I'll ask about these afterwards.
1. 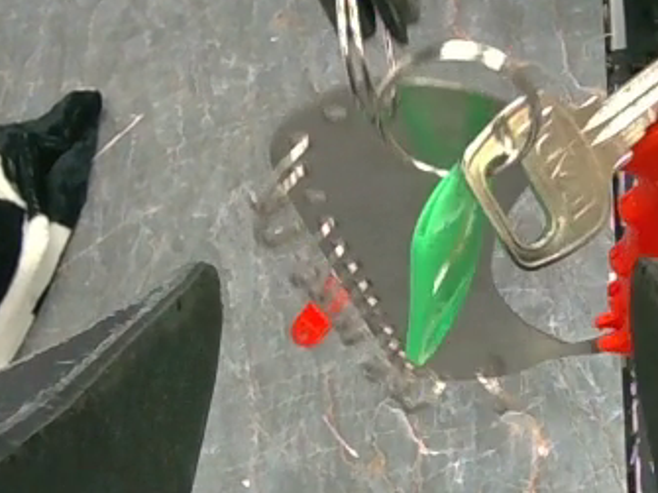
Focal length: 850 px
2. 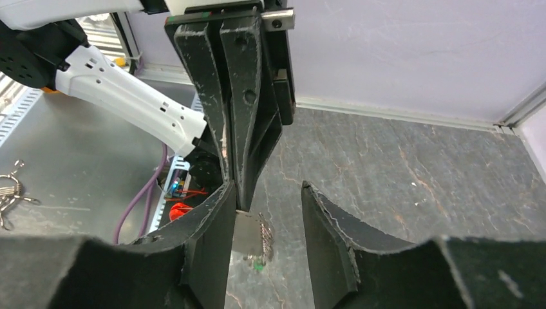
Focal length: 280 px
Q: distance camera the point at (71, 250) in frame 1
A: About 64.8 cm.
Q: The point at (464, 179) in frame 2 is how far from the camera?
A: I'd estimate 61.5 cm.
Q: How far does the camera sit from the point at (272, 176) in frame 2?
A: It's roughly 57.3 cm from the lens.
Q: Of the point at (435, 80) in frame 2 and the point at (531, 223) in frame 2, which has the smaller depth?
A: Pretty sure it's the point at (531, 223) in frame 2.
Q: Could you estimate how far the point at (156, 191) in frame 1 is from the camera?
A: Maybe 65.1 cm.
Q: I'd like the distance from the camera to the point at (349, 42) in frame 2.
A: The point at (349, 42) in frame 2 sits about 62.7 cm away.
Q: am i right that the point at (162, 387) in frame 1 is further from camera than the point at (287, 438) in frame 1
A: No
